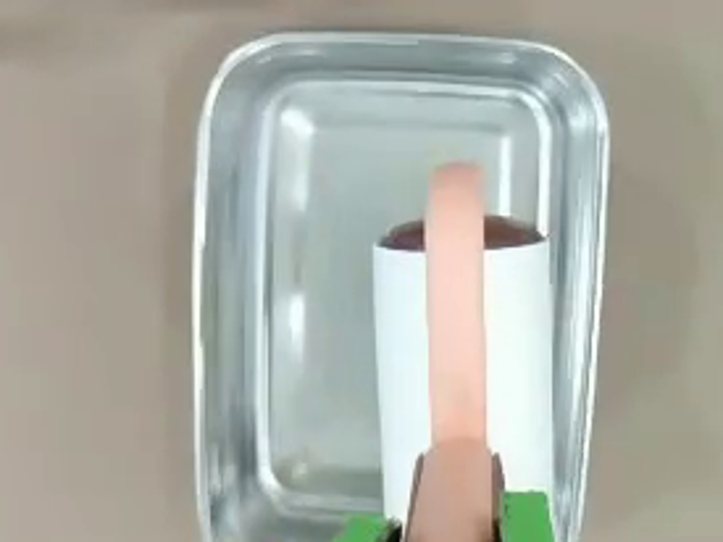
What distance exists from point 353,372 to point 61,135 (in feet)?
0.466

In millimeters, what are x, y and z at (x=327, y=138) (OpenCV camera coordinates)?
(-12, -47, 336)

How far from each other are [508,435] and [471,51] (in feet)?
0.423

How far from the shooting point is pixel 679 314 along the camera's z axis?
34.1 cm

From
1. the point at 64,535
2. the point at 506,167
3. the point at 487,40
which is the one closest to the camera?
the point at 487,40

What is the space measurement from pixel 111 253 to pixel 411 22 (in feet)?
0.460

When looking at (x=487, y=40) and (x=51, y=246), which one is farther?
(x=51, y=246)

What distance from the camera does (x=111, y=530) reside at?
0.367 m

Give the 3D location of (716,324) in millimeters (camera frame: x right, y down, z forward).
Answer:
(133, 20, 341)

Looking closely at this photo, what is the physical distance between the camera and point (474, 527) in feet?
0.486

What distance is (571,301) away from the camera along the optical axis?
1.005 ft

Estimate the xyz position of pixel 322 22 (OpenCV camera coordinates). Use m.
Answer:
(-0.015, -0.090, 0.339)

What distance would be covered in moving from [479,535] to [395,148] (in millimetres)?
208

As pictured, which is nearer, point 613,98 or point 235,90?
point 235,90

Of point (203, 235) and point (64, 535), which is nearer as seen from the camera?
point (203, 235)

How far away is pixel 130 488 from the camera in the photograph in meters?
0.364

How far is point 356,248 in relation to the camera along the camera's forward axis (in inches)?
13.37

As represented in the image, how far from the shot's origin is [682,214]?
337 millimetres

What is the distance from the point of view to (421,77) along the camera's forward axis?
1.070ft

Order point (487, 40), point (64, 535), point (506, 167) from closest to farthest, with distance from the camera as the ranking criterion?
point (487, 40)
point (506, 167)
point (64, 535)

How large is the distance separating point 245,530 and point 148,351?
8.0 centimetres

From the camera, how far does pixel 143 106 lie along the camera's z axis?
347 mm

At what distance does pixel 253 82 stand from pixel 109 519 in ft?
0.608
